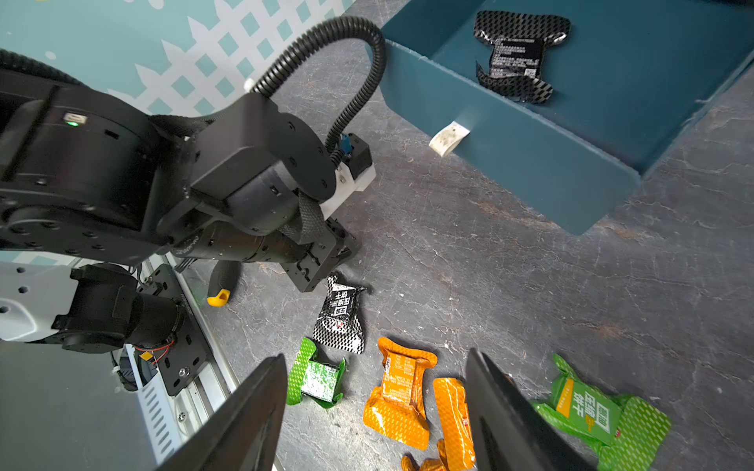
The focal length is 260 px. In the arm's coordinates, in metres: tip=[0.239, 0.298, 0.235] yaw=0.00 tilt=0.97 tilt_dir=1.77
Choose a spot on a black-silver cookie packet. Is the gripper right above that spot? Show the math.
Black-silver cookie packet: at (339, 332)
Going straight down, the gripper lands at: (429, 377)
Offset right in the image: about -0.105 m
Offset up in the image: about 0.045 m
Image right, in the arm's axes = (cos(yaw), sin(yaw)) = (cos(0.00), sin(0.00)) = (1.000, 0.000)
Image up, in the arm's axes = (-sin(yaw), cos(yaw)) = (0.000, 1.000)
Move = offset right * image right + offset up * image up = -0.105 * (1.000, 0.000) + 0.045 * (0.000, 1.000) = (-0.105, 0.045) m
Target = tip + move = (0.239, 0.298) + (-0.105, 0.045) = (0.134, 0.343) m
Length of the move = sqrt((-0.105)^2 + 0.045^2) = 0.114 m
Lined up (within 0.02 m)? 0.114 >= 0.02, so no
